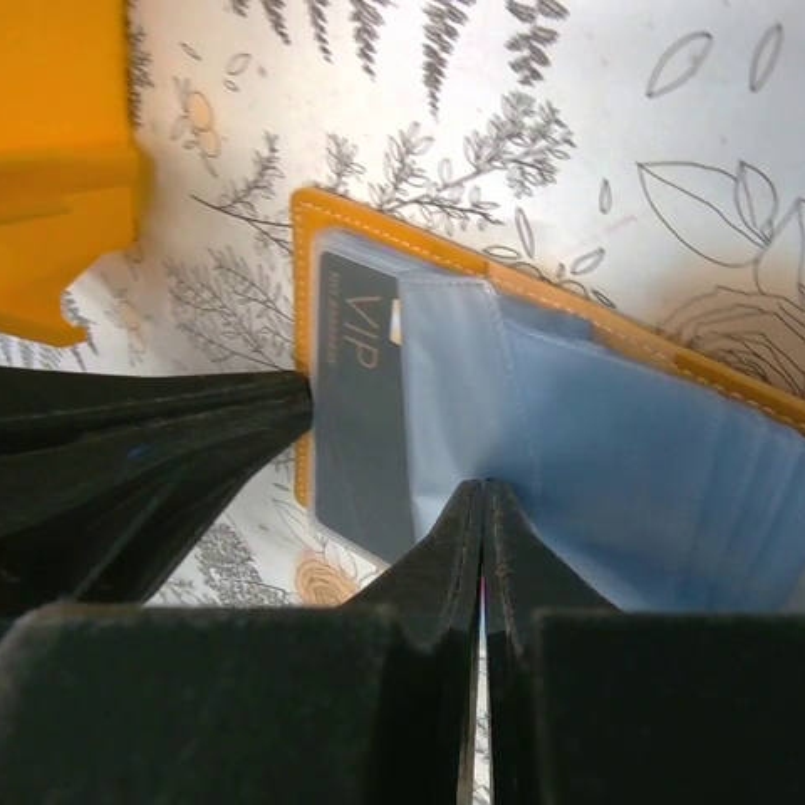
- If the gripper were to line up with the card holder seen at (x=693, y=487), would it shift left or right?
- From what I can see, right.
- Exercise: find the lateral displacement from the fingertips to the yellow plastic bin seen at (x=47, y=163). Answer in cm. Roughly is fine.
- For the yellow plastic bin: 11 cm to the left.
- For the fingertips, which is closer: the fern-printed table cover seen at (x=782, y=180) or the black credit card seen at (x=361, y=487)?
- The nearer one: the black credit card.
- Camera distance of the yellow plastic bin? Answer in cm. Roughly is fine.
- 17 cm, roughly.
